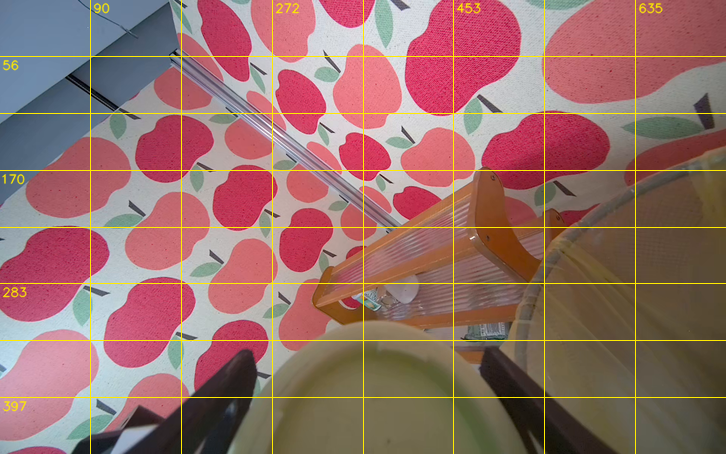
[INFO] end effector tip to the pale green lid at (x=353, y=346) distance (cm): 2.6
